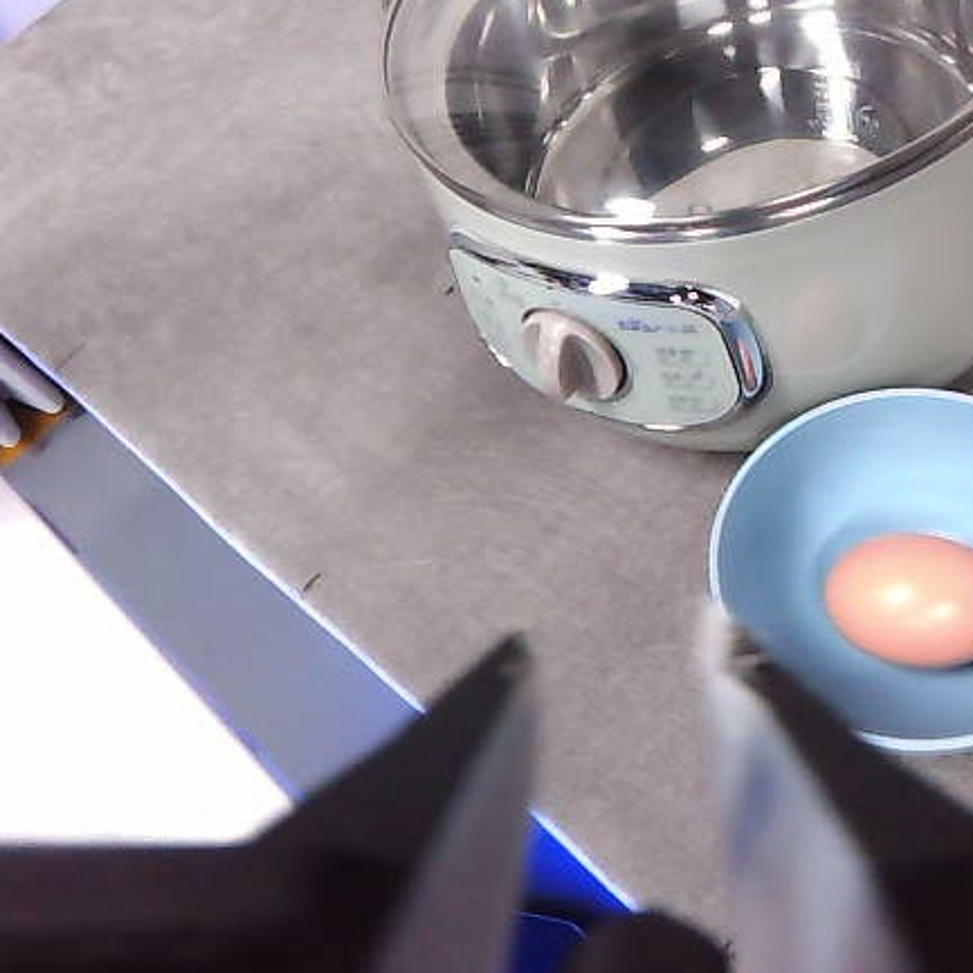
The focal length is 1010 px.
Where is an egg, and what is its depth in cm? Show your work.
Pixel: (917, 598)
Edges: (919, 533), (919, 666)
Span in the image = 666 - 533 = 133 px
Actual span ≈ 4.3 cm
Distance from the camera = focal length * actual span / span in the image = 1010 * 4.3 / 133 = 32.7 cm
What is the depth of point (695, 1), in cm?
44.0
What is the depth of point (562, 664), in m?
0.376
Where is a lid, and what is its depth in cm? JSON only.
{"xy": [594, 93], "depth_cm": 44.5}
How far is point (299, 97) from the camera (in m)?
0.605
